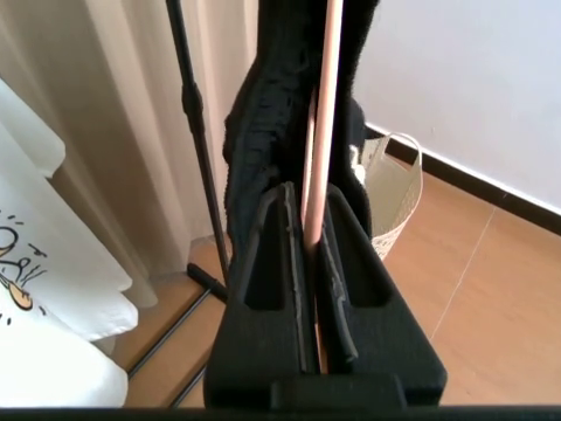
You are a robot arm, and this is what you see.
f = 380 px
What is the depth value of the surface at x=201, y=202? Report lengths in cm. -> ~124.0cm
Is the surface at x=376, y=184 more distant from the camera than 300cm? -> nope
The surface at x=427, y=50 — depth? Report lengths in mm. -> ~1318mm
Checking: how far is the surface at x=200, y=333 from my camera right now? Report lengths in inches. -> ~46.9in
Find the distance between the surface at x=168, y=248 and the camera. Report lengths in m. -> ~1.173m
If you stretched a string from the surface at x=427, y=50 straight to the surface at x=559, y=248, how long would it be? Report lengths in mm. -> ~869mm
